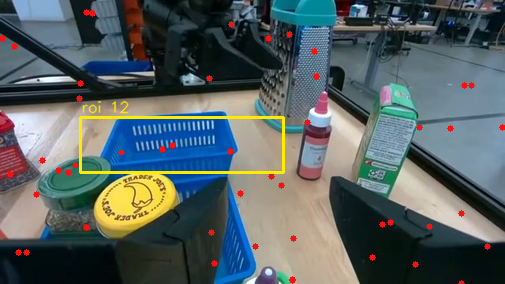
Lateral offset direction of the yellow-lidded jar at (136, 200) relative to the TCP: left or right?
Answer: left
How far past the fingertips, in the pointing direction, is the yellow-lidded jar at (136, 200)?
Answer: 1.6 inches
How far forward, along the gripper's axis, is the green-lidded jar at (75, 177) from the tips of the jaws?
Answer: 2.3 inches
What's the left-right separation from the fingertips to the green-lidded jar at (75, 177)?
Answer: 5.3 inches left
